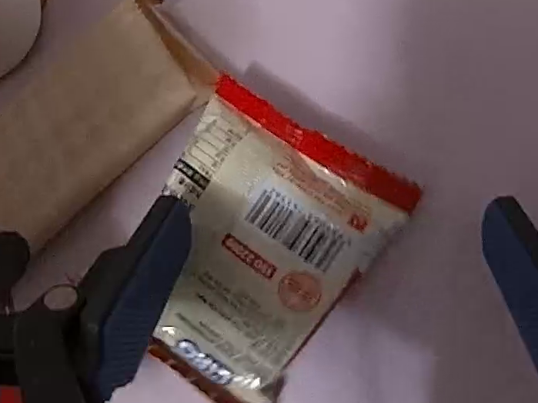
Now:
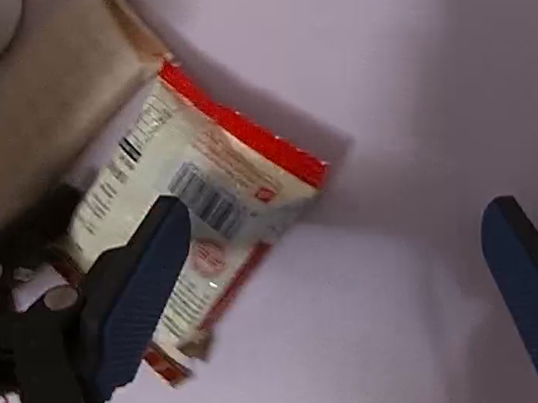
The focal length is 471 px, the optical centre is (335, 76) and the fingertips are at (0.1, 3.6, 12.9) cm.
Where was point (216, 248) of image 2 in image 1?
[311, 281]
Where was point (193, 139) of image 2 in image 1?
[273, 163]
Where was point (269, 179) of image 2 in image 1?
[360, 206]
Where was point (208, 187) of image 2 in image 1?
[296, 215]
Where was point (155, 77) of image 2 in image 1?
[211, 98]
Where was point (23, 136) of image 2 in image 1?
[46, 157]
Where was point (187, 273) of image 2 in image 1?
[270, 308]
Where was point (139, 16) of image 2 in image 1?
[186, 38]
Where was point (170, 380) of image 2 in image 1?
out of view
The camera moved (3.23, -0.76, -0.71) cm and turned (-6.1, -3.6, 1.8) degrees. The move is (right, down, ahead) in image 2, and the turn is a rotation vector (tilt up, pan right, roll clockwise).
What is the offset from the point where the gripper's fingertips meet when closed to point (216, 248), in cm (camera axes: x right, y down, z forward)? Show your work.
In image 1: (311, 281)
Lens distortion: large, but it has little effect on this depth
With the camera's turn undone = (311, 281) rotated by (6.1, 3.6, -1.8) degrees = (346, 224)
Shift in x = 346 - 216 = 130 px
Pixels from centre = 346 - 335 = 11 px
Depth = (focal length × move right - pixels from centre × move ahead) / shift = (471 × 3.23 - 11 × (-0.71)) / 130 = (1521.33 - (-7.81)) / 130 = 1529.14 / 130 = 11.8 cm
Right of the camera ≈ -3.2 cm
Down from the camera ≈ 4.6 cm
Offset = (right, down, depth) - fingertips = (-3.2, 4.6, 11.8) - (0.1, 3.6, 12.9) = (-3.3, 1.0, -1.1) cm
Between the fingers? maybe
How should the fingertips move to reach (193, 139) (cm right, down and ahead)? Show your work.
In image 1: (273, 163)
Lens distortion: small
With the camera's turn undone = (273, 163) rotated by (6.1, 3.6, -1.8) degrees = (305, 113)
Shift in x = 305 - 193 = 112 px
Pixels from centre = 305 - 335 = -30 px
Depth = (focal length × move right - pixels from centre × move ahead) / shift = (471 × 3.23 - (-30) × (-0.71)) / 112 = (1521.33 - 21.3) / 112 = 1500.03 / 112 = 13.4 cm
Right of the camera ≈ -4.2 cm
Down from the camera ≈ 1.9 cm
Offset = (right, down, depth) - fingertips = (-4.2, 1.9, 13.4) - (0.1, 3.6, 12.9) = (-4.3, -1.7, 0.5) cm
Between the fingers? maybe
